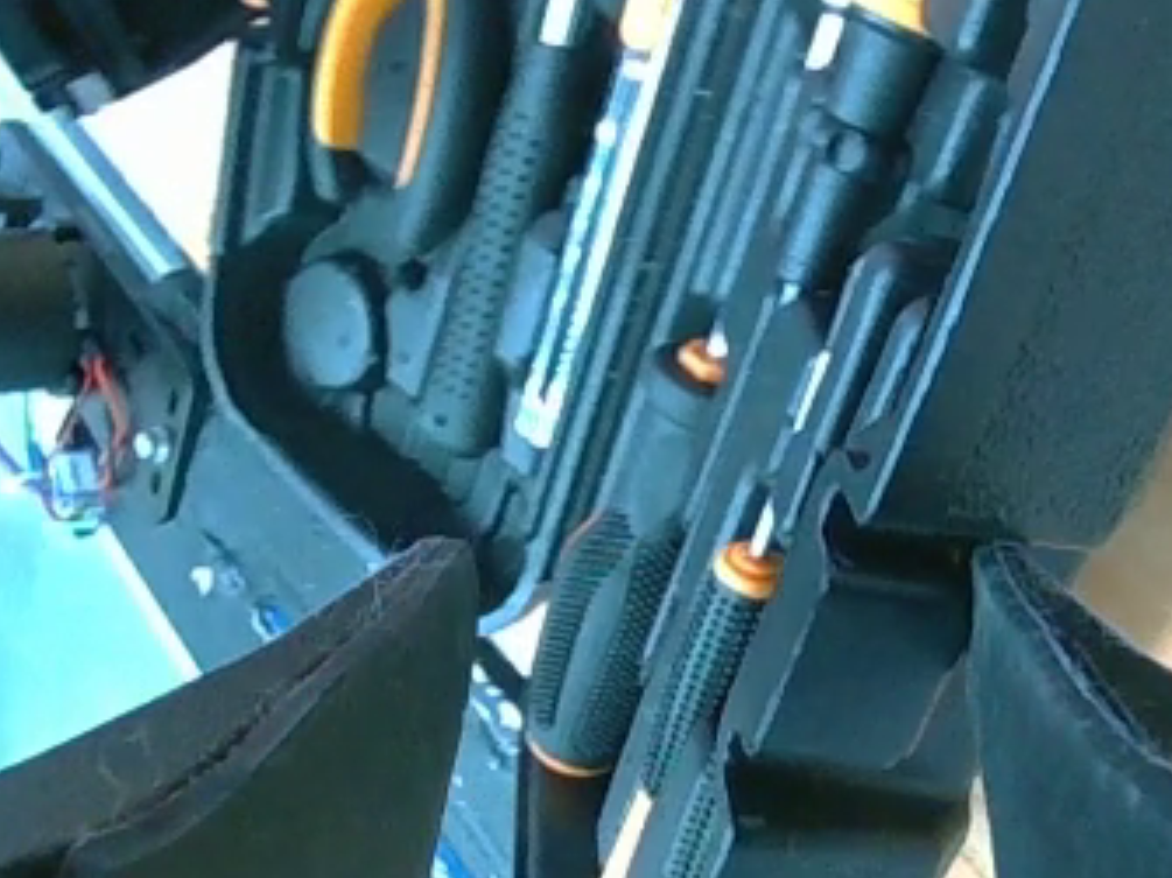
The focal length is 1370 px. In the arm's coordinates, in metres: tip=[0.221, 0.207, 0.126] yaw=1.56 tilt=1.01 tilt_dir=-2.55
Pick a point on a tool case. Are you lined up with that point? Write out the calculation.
Tool case: pixel (904, 225)
Spot straight below the gripper: (795, 560)
Gap right in the picture ~ 0.000 m
Gap up in the picture ~ 0.040 m
Picture right, in the arm's axes = (cos(yaw), sin(yaw)) = (cos(1.56), sin(1.56)) = (0.011, 1.000)
Picture up, in the arm's axes = (-sin(yaw), cos(yaw)) = (-1.000, 0.011)
Move = gap right * picture right + gap up * picture up = 0.000 * (0.011, 1.000) + 0.040 * (-1.000, 0.011) = (-0.040, 0.000) m
Goal = tip + move = (0.221, 0.207) + (-0.040, 0.000) = (0.181, 0.207) m
Distance to move = sqrt((-0.040)**2 + 0.000**2) = 0.040 m
Lined up (within 0.02 m)? 0.040 >= 0.02, so no
